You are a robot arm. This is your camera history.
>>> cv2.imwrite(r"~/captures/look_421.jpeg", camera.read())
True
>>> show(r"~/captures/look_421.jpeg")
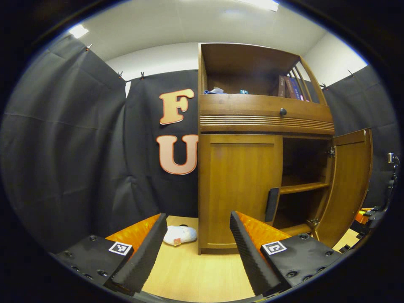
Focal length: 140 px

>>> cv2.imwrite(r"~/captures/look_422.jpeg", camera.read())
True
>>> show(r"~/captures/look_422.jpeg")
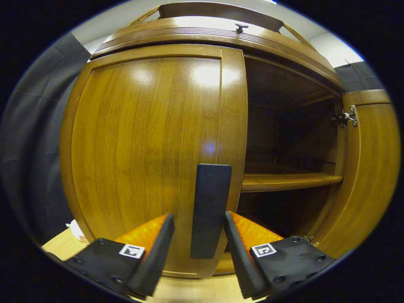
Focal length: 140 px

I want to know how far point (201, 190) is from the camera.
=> 13.1 cm
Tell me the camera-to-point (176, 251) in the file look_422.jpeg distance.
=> 15.6 cm
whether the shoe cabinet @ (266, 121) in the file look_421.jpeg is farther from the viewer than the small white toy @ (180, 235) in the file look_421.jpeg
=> no
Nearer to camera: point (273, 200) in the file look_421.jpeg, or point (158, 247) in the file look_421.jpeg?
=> point (158, 247) in the file look_421.jpeg
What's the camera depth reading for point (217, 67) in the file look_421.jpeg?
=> 74.6 cm
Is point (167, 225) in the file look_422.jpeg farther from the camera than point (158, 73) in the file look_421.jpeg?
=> no
